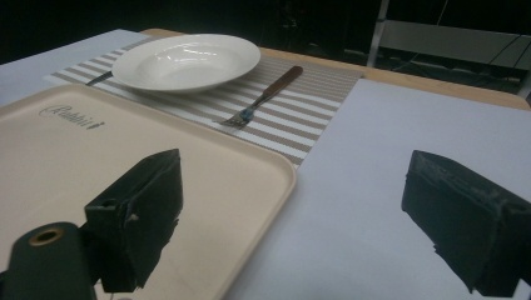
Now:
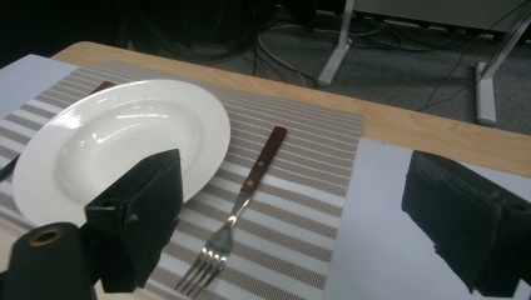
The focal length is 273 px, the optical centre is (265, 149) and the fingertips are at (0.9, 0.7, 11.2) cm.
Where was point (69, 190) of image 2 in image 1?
[147, 78]
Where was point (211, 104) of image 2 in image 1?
[248, 47]
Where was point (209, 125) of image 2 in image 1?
[244, 56]
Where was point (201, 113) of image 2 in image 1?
[240, 51]
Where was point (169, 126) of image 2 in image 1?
[216, 60]
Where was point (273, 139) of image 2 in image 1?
[291, 72]
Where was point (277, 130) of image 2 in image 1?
[295, 68]
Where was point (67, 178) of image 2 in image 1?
[145, 73]
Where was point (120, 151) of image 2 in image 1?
[183, 68]
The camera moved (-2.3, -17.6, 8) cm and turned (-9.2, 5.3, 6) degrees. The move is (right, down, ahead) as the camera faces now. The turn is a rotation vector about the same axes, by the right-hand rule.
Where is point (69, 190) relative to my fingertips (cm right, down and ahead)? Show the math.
Same point in image 1: (147, 78)
Lens distortion: small
With the camera's turn undone = (147, 78) rotated by (9.2, -5.3, -6) degrees = (98, 40)
Parallax in y = 40 - 190 = -150 px
Pixels from centre = 40 - 149 = -109 px
Depth = (focal length × move down - pixels from centre × move ahead) / parallax = (273 × (-17.6) - (-109) × 8) / (-150) = (-4804.8 - (-872)) / (-150) = -3932.8 / (-150) = 26.2 cm
Right of the camera ≈ -19.0 cm
Down from the camera ≈ 4.0 cm
Offset = (right, down, depth) - fingertips = (-19.0, 4.0, 26.2) - (0.9, 0.7, 11.2) = (-19.9, 3.3, 15.0) cm
If I closed now, would that point be between the fingertips? no
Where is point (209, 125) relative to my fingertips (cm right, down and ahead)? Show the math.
Same point in image 1: (244, 56)
Lens distortion: small
With the camera's turn undone = (244, 56) rotated by (9.2, -5.3, -6) degrees = (203, 7)
Parallax in y = 7 - 125 = -118 px
Pixels from centre = 7 - 149 = -142 px
Depth = (focal length × move down - pixels from centre × move ahead) / parallax = (273 × (-17.6) - (-142) × 8) / (-118) = (-4804.8 - (-1136)) / (-118) = -3668.8 / (-118) = 31.1 cm
Right of the camera = (x - centre x) × depth / focal length = (209 - 265) × 31.1 / 273 = -6.4 cm
Down from the camera = (y - centre y) × depth / focal length = (125 - 149) × 31.1 / 273 = -2.7 cm
Offset = (right, down, depth) - fingertips = (-6.4, -2.7, 31.1) - (0.9, 0.7, 11.2) = (-7.3, -3.4, 19.9) cm
If I closed now, would that point be between the fingertips? no
